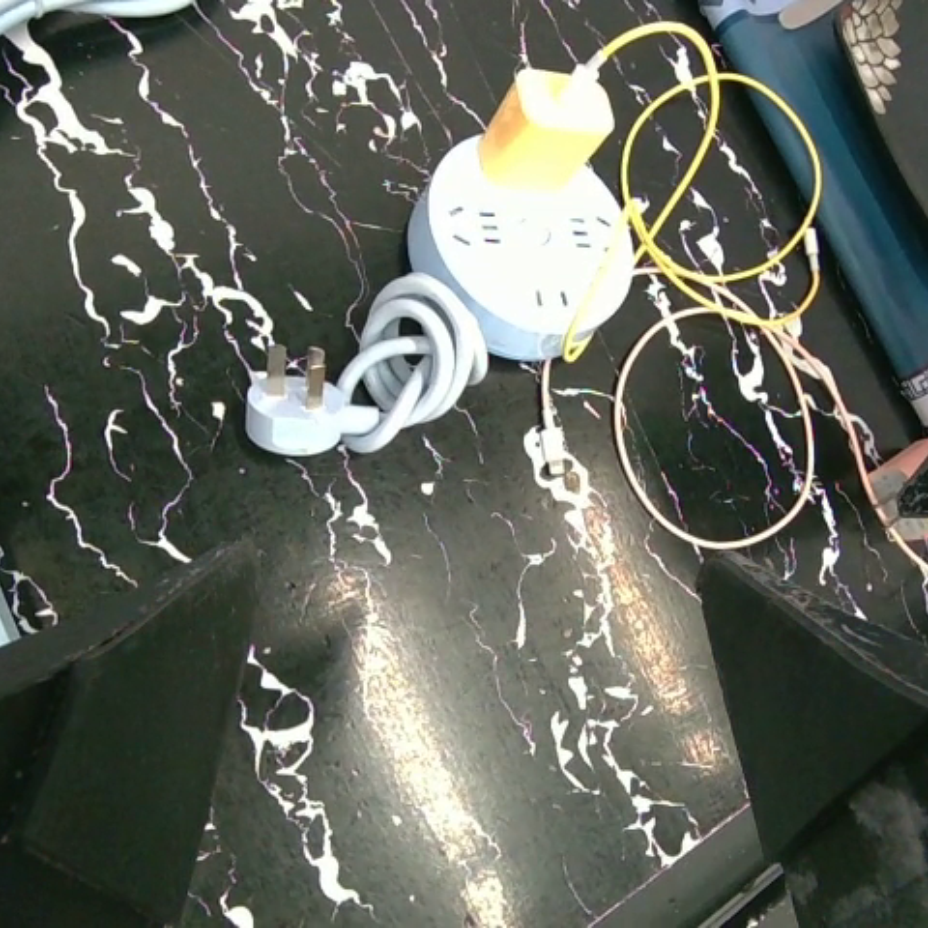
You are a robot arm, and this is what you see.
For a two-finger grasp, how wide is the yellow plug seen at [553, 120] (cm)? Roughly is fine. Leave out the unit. 4
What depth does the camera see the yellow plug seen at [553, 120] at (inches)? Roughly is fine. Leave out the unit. 12
